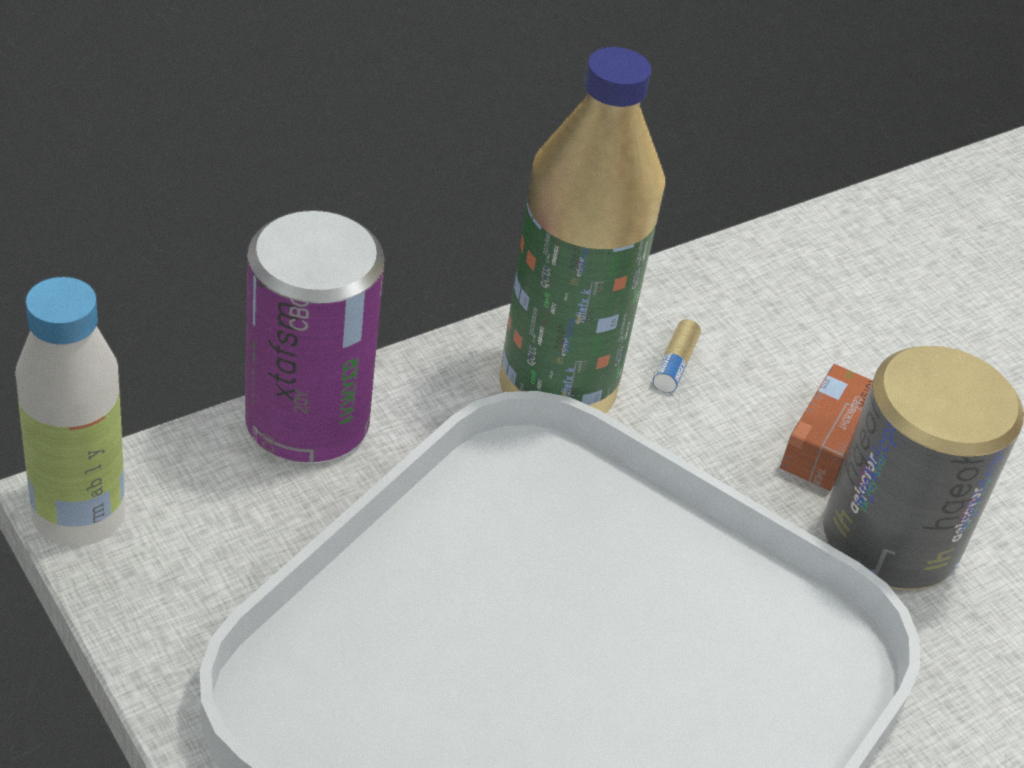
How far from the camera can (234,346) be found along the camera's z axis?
7.621 ft

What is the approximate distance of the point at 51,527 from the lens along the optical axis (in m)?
0.856

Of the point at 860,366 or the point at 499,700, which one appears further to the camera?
the point at 860,366

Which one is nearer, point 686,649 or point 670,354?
point 686,649

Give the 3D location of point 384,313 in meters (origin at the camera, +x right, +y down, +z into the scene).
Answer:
(-0.174, -0.096, 2.402)

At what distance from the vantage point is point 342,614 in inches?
33.45

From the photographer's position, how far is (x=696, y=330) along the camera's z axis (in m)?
1.010

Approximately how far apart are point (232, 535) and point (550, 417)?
18.3 cm

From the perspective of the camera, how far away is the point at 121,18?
2.817 meters

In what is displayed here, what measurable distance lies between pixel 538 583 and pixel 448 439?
0.095m

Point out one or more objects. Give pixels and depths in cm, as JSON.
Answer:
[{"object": "can", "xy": [922, 464], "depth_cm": 84.0}, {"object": "battery", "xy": [677, 356], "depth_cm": 99.0}]

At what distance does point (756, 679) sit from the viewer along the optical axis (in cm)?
85.1

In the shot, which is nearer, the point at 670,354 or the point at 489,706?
the point at 489,706

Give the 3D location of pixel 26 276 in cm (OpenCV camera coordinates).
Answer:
(-65.3, -14.4, 237.0)

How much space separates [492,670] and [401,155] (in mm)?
1884

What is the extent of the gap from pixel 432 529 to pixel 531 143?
6.142ft

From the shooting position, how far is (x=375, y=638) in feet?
2.762

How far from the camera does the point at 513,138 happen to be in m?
2.715
